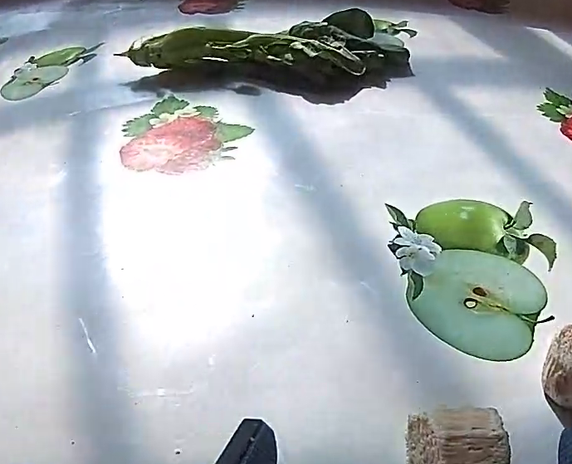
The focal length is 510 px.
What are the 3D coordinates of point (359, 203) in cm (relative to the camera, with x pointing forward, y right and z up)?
(23.1, 3.3, 1.3)

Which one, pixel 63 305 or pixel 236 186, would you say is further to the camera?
pixel 236 186

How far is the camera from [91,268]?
20.9cm

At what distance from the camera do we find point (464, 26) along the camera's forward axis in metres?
0.419

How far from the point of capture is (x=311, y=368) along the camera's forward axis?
169 mm

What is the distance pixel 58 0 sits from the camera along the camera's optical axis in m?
0.488

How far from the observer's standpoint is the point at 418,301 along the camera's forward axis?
0.188 meters

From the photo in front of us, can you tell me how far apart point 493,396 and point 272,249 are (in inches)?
4.14

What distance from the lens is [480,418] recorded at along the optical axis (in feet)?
0.405

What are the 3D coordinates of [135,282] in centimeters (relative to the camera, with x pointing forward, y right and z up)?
(20.2, -6.2, -1.9)

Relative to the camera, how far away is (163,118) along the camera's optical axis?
0.298m

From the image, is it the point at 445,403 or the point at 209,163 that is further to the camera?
the point at 209,163

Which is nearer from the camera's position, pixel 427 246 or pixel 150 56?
pixel 427 246

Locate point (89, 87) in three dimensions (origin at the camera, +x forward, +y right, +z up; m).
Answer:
(0.340, -0.146, 0.104)

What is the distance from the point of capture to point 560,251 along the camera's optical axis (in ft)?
0.678

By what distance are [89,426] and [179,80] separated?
0.800 ft

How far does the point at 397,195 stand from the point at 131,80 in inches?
8.50

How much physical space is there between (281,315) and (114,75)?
25.3 centimetres

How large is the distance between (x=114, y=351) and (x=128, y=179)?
0.340ft

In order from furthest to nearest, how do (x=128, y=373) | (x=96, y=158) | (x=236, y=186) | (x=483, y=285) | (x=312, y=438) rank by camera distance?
(x=96, y=158) → (x=236, y=186) → (x=483, y=285) → (x=128, y=373) → (x=312, y=438)

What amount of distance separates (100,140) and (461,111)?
0.218 m

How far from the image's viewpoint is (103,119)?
303mm

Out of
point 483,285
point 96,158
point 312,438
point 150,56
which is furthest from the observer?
point 150,56
